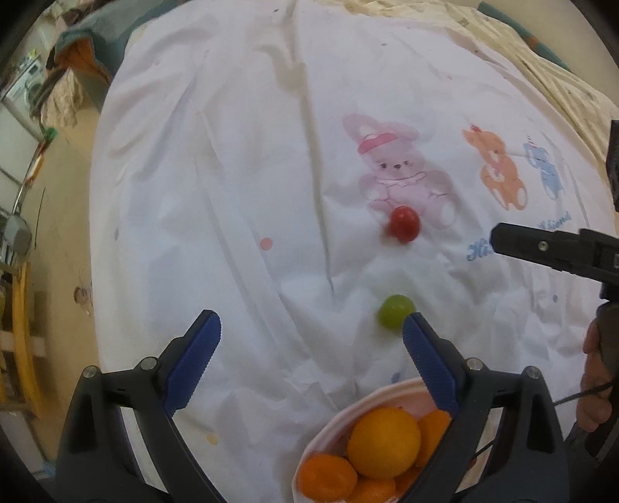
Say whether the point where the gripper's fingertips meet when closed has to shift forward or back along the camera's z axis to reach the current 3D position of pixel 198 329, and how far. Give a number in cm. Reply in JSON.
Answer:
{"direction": "back", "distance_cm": 4.0}

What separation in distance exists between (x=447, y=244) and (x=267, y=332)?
0.617 feet

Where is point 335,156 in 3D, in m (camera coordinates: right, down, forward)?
(0.024, -0.092, 0.226)

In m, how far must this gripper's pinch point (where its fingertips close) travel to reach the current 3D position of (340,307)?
0.063

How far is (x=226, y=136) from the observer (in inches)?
8.58

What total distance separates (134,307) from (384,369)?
20.7 centimetres

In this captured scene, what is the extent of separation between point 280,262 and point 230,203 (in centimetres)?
6.8

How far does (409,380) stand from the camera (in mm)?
161

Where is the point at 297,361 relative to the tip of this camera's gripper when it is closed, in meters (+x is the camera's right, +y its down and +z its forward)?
(-0.010, 0.052, 0.038)

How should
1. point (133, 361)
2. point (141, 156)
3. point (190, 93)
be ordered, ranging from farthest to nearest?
point (190, 93) > point (141, 156) > point (133, 361)

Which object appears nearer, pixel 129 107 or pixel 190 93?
pixel 129 107

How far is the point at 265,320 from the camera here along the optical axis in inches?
6.86

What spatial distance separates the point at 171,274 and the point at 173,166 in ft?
0.360

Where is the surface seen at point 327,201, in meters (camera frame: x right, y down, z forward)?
(0.014, -0.041, 0.207)

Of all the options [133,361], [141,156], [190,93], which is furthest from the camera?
[190,93]

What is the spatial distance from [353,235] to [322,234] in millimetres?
28

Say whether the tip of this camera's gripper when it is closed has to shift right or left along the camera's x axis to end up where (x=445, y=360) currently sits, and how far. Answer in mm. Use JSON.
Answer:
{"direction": "right", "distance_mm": 49}

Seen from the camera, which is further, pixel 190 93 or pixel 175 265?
pixel 190 93

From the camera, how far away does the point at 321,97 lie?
249 millimetres

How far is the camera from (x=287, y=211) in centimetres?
20.3

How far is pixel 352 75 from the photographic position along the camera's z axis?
272mm

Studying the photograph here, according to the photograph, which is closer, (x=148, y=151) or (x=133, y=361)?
(x=133, y=361)

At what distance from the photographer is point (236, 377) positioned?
15.7 cm

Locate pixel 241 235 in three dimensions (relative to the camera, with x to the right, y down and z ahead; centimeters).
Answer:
(-5.7, -1.1, 19.0)

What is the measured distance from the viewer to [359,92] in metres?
0.264

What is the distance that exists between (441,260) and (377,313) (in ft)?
0.279

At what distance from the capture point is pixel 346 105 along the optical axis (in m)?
0.256
